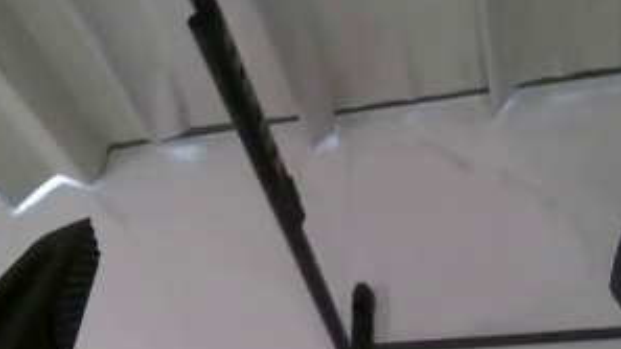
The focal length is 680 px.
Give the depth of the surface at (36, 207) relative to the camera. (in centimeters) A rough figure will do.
160

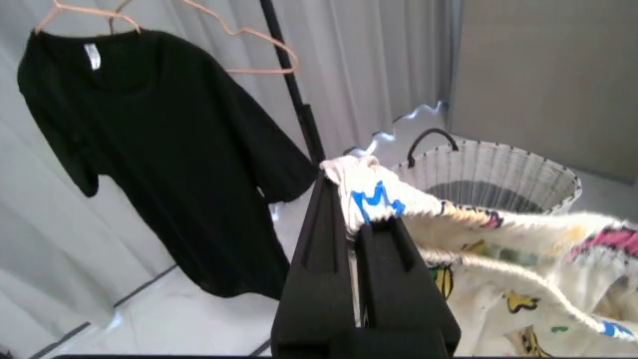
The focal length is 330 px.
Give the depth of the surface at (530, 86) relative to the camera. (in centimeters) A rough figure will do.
134

